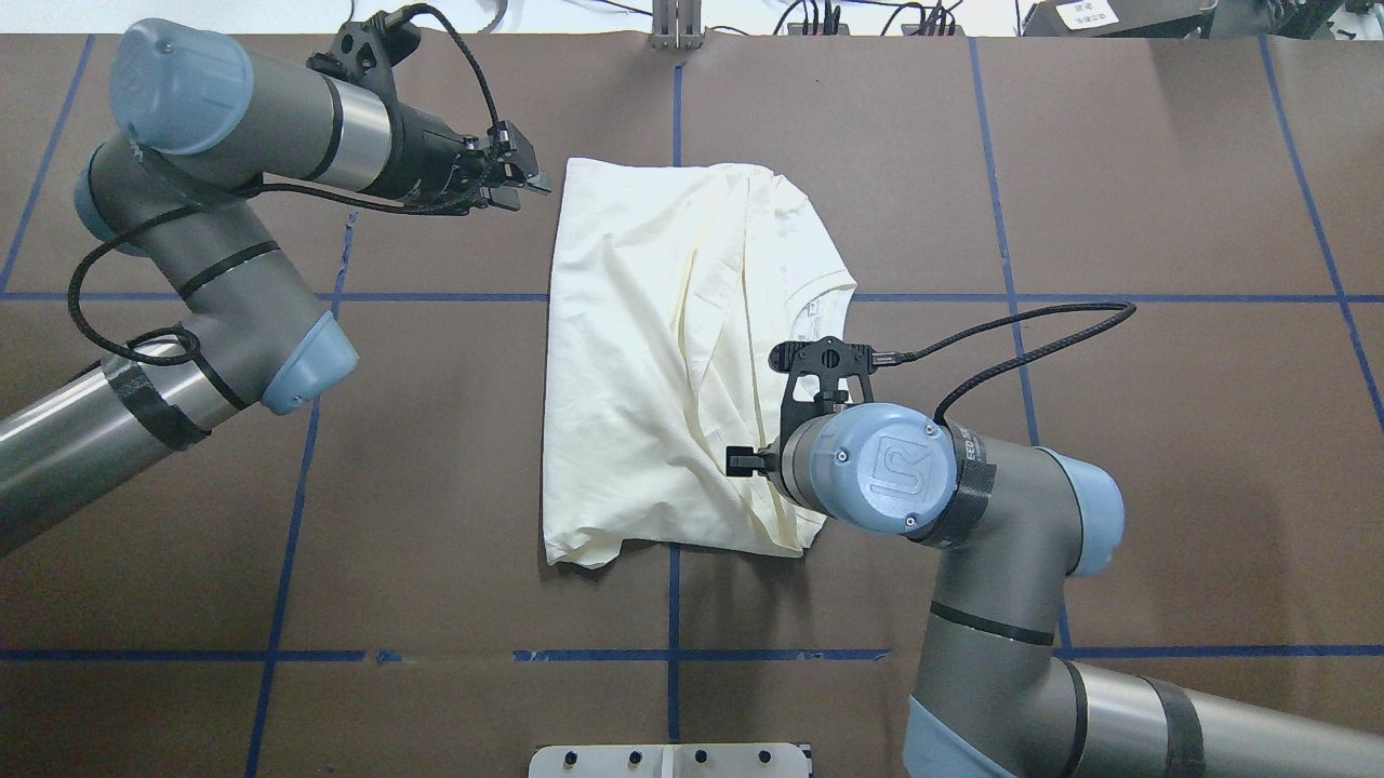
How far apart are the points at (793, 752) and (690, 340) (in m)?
0.430
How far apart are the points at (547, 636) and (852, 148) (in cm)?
69.7
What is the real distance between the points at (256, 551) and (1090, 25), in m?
1.273
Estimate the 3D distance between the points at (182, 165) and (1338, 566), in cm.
110.0
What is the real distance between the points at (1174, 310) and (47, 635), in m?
1.270
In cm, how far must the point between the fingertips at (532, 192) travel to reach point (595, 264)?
17.9
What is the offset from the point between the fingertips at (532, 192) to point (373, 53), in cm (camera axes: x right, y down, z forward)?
-8.9, -6.8, -15.0
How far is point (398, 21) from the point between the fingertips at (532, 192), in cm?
19.4
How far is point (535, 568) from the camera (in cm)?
78.9
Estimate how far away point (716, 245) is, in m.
0.887
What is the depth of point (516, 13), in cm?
119.8
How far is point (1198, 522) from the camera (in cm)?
81.4
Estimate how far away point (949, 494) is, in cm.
43.5
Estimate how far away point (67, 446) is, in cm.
48.7
